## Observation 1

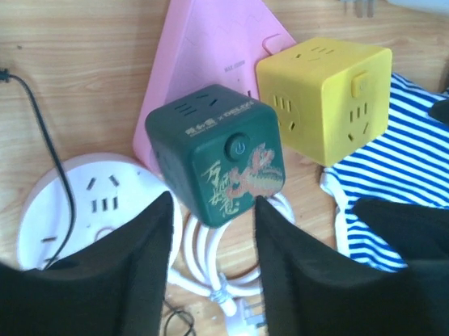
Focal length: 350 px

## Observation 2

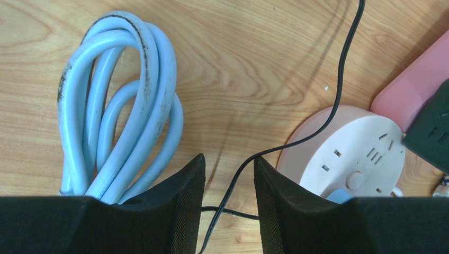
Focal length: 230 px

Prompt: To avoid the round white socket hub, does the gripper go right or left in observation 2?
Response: left

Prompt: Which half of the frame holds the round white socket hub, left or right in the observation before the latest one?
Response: left

